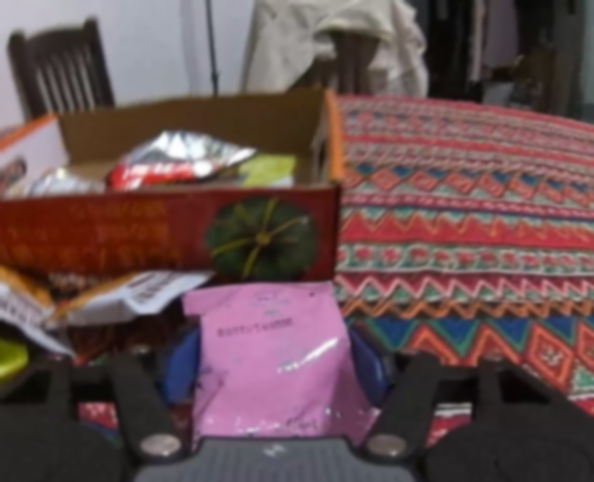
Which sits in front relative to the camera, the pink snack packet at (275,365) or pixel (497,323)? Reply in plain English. It looks like the pink snack packet at (275,365) is nearer.
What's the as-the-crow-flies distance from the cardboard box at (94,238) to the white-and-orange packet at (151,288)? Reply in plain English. Somewhere around 6 centimeters.
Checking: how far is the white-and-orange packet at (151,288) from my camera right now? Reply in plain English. It's roughly 18 centimeters from the lens.
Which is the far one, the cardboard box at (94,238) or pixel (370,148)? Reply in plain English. I think pixel (370,148).
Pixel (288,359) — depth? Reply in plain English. Looks like 12 centimeters.
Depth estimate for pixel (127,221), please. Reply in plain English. Around 19 centimeters.
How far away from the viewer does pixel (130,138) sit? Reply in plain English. I'd estimate 40 centimeters.
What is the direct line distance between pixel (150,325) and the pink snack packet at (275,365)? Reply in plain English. That's roughly 10 centimeters.
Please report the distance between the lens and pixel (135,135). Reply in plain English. I'd say 39 centimeters.
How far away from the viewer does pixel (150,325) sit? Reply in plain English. Looks like 20 centimeters.
